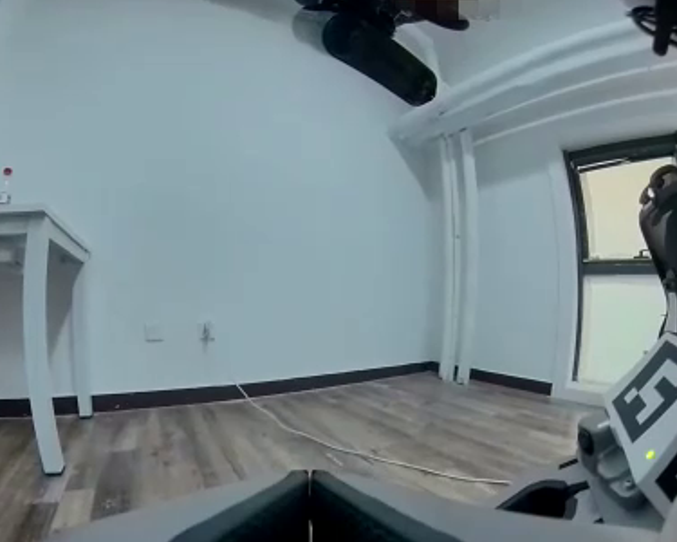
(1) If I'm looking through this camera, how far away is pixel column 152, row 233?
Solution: Roughly 113 cm.
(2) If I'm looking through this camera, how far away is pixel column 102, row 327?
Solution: Roughly 93 cm.
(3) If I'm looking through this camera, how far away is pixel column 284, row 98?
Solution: Roughly 166 cm.
